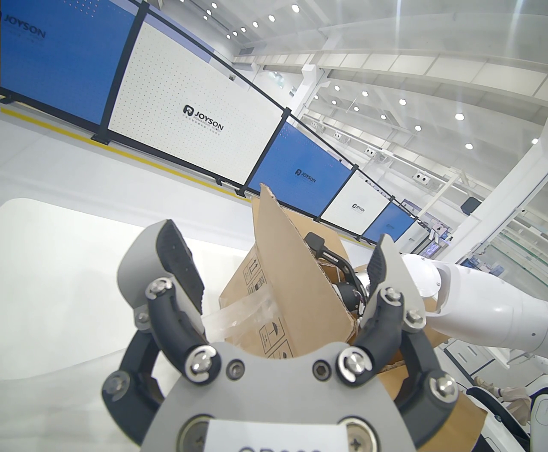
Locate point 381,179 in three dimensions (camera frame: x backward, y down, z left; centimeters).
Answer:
(-893.2, -204.3, -448.7)

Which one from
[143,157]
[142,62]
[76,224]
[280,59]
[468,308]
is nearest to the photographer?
[468,308]

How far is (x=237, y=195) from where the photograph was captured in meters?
2.560

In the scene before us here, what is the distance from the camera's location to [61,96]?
149.8cm

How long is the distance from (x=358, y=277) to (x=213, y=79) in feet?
7.203

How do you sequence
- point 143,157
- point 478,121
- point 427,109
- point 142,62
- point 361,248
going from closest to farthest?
point 142,62 → point 143,157 → point 361,248 → point 478,121 → point 427,109

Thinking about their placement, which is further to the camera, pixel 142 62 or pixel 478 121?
pixel 478 121

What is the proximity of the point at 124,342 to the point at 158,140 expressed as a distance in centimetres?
218.5

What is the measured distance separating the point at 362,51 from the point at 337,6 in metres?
1.758

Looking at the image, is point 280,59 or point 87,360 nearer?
point 87,360

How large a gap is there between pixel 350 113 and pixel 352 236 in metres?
7.597

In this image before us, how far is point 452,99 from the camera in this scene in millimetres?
6608

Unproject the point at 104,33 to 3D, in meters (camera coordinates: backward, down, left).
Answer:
(-1.367, -1.448, 1.319)

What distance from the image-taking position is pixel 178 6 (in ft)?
23.309

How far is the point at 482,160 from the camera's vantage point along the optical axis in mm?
7023

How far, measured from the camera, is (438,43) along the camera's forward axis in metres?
5.711

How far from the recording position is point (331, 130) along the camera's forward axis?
9.111 metres

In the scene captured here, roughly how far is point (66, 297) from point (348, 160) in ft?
10.495

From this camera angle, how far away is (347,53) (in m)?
7.987

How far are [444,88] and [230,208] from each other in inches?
342.83

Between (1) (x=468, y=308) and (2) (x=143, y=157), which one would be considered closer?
(1) (x=468, y=308)

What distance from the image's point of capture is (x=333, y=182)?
313.5cm

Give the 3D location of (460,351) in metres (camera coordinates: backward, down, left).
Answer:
(-2.212, 1.466, -2.112)
